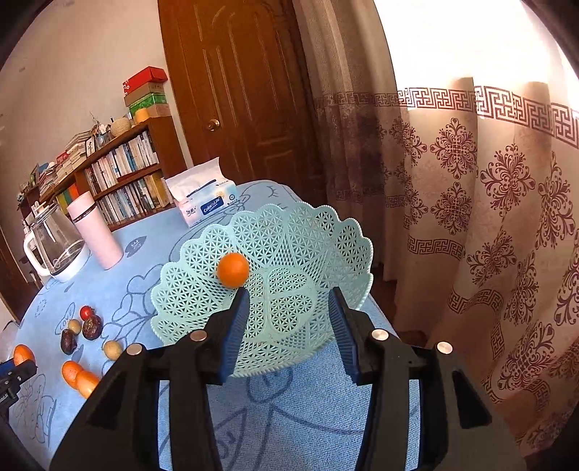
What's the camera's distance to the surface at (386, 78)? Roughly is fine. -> The distance between the lens and the surface at (386, 78) is 22in.
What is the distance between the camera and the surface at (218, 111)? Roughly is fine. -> The z-distance from the camera to the surface at (218, 111) is 42in.
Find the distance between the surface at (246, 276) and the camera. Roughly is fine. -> From the lens, the surface at (246, 276) is about 9in away.
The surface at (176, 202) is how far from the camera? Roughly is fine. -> The camera is separated from the surface at (176, 202) by 17in.
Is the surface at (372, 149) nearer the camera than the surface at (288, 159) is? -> Yes.
